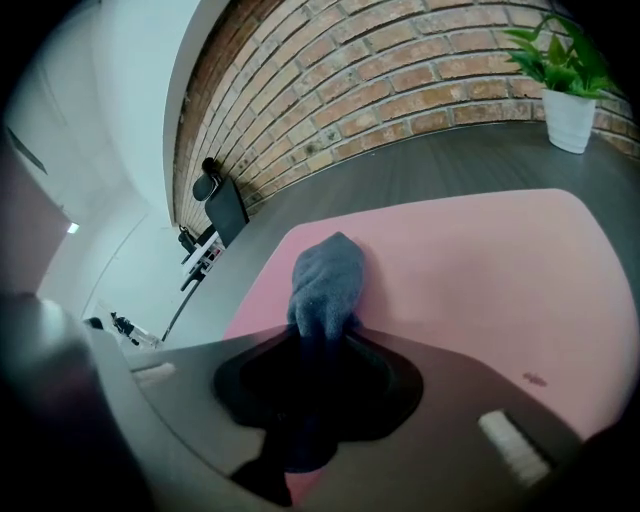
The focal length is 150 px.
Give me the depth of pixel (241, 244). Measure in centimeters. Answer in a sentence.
Pixel (241, 244) sits 45.2 centimetres from the camera.
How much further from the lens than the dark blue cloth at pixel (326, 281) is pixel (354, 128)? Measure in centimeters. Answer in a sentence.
The range offset of pixel (354, 128) beyond the dark blue cloth at pixel (326, 281) is 25.9 centimetres.
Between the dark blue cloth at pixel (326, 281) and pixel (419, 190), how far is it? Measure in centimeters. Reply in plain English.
Straight-line distance, pixel (419, 190) to the dark blue cloth at pixel (326, 281): 18.3 centimetres.
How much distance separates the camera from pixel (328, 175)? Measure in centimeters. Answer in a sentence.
The scene depth at pixel (328, 175) is 43.4 centimetres.
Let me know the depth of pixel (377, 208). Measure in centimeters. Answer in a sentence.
Pixel (377, 208) is at a depth of 20.2 centimetres.
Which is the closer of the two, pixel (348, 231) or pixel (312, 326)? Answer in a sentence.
Measured from the camera, the closer of pixel (348, 231) and pixel (312, 326) is pixel (312, 326).
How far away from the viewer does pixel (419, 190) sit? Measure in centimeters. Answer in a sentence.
Pixel (419, 190) has a depth from the camera of 17.8 centimetres.
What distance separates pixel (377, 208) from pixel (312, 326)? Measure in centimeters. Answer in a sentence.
A straight line from pixel (377, 208) to pixel (312, 326) would be 17.7 centimetres long.
